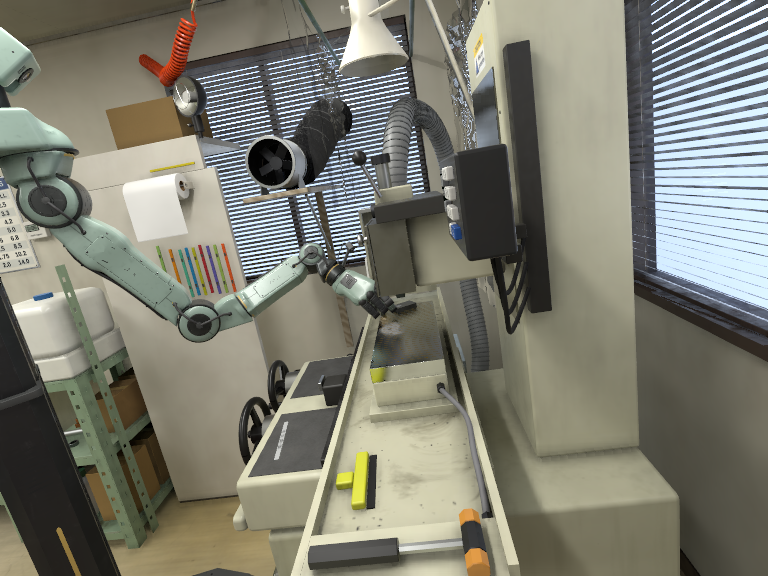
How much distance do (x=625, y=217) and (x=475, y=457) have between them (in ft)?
1.720

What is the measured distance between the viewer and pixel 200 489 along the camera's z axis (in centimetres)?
217.7

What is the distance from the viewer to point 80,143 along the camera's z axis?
2.237m

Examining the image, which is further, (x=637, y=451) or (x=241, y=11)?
(x=241, y=11)

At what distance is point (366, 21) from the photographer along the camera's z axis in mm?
1081

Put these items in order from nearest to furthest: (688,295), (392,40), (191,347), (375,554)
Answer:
(375,554)
(392,40)
(688,295)
(191,347)

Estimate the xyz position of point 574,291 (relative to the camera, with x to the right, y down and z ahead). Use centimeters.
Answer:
(37.7, 0.7, 83.7)

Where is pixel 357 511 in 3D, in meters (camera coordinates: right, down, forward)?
(-0.039, 0.330, 0.625)

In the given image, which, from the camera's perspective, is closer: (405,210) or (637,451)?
(405,210)

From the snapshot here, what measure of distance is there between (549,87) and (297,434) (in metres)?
0.877

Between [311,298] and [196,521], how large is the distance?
4.034 ft

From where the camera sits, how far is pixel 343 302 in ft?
7.731

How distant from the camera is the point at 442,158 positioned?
5.608ft

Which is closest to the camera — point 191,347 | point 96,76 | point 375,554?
point 375,554

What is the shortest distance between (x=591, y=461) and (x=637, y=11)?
123.9 centimetres

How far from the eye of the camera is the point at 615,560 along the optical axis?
819mm

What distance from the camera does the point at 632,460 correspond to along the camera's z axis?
88.3cm

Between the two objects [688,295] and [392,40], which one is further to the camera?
[688,295]

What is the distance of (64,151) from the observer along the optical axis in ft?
3.038

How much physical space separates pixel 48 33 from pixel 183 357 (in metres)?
1.728

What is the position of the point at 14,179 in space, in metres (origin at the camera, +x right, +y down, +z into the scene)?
(-0.762, -0.224, 0.873)

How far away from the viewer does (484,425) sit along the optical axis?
1.092m

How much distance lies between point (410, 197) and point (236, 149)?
158.3cm
